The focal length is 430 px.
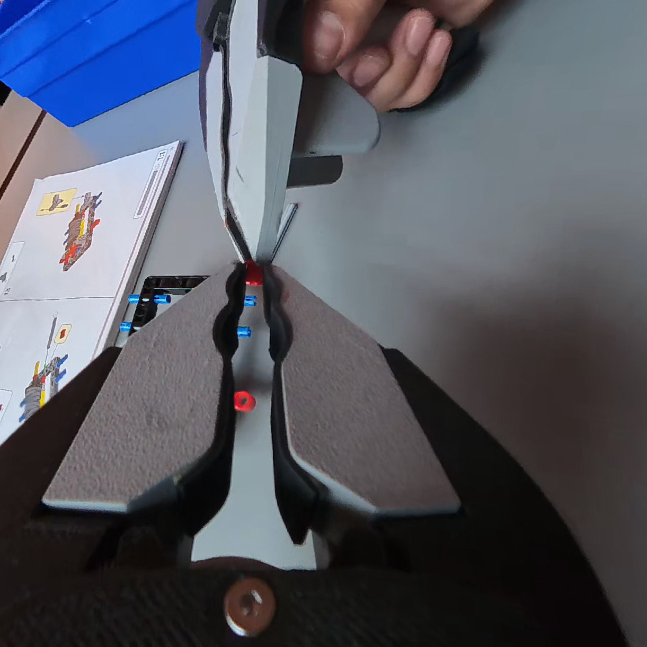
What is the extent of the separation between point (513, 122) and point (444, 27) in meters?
0.055

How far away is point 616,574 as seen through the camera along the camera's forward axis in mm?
136

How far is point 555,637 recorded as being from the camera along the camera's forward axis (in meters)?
0.058

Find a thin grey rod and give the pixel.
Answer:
(284, 232)

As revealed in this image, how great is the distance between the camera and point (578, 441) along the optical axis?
5.94 inches

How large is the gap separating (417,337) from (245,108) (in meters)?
0.110

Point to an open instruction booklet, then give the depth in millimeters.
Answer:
(76, 268), 301 millimeters

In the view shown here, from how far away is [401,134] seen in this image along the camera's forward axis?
0.229 meters

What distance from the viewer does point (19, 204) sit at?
1.313 feet

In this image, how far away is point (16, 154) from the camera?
46.5 cm

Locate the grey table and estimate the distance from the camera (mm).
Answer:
(544,295), 172 mm

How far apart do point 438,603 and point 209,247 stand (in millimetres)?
232

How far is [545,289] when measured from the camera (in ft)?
0.565

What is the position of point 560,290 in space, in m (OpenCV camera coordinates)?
(0.083, -0.013, 0.170)

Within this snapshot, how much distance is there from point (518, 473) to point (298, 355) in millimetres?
44

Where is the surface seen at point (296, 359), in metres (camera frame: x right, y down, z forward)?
(-0.007, 0.007, 0.093)

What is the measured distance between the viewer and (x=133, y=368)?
85mm
